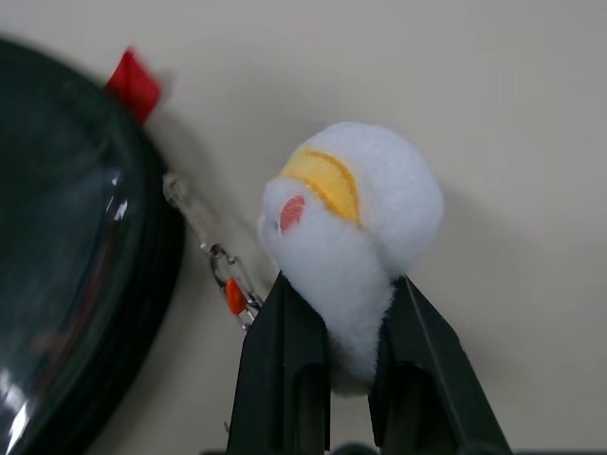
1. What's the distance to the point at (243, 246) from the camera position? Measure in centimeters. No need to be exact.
Approximately 13 cm.
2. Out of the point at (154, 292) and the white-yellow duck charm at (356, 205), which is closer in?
The white-yellow duck charm at (356, 205).
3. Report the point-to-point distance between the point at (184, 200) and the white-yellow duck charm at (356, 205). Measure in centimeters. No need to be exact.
Approximately 8 cm.
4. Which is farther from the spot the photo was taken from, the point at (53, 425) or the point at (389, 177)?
The point at (53, 425).
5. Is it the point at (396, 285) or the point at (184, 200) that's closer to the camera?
The point at (396, 285).
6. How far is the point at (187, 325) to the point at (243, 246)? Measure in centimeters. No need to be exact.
Approximately 3 cm.
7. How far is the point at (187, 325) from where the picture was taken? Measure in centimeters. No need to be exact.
Approximately 13 cm.
